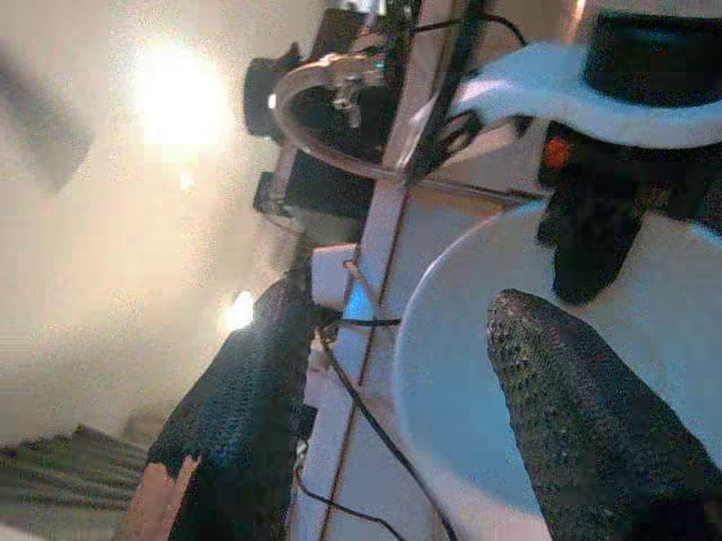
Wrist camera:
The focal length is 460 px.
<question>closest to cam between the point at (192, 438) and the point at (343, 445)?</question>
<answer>point at (192, 438)</answer>
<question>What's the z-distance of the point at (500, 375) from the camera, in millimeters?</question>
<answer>100</answer>
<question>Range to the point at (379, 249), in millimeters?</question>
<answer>564</answer>
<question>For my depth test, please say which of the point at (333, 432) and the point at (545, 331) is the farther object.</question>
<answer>point at (333, 432)</answer>
